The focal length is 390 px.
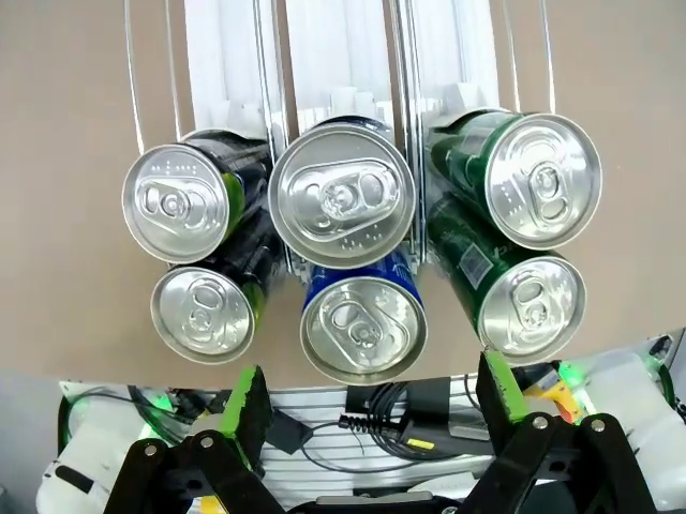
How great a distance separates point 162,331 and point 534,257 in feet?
0.56

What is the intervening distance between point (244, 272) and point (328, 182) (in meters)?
0.07

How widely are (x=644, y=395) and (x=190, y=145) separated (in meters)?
0.60

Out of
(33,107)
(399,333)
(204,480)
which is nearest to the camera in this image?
(204,480)

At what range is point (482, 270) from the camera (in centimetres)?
15.5

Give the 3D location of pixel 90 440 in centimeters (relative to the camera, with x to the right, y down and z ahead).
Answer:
(-37.5, 26.7, 44.9)

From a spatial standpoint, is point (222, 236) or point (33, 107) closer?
point (222, 236)

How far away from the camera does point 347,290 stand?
0.15 m

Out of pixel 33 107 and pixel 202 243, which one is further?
pixel 33 107

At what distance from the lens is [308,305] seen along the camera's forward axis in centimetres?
14.7

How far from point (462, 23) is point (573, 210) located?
0.552 feet

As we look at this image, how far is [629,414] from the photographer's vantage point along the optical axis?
15.56 inches

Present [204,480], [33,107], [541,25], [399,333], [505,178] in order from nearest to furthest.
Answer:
[204,480]
[505,178]
[399,333]
[541,25]
[33,107]

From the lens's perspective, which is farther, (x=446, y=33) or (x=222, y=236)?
(x=446, y=33)

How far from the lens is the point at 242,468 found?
9.0cm

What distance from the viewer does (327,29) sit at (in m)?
0.23

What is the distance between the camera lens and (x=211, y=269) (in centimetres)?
16.4

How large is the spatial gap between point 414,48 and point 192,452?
25.5 cm

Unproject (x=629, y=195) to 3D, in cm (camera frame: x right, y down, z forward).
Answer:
(24.7, -5.7, 26.5)

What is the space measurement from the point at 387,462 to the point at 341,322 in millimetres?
523

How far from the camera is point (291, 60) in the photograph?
235 mm

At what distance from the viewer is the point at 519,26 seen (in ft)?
0.73

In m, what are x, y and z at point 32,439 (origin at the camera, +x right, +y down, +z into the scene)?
(-1.972, 1.134, 1.706)
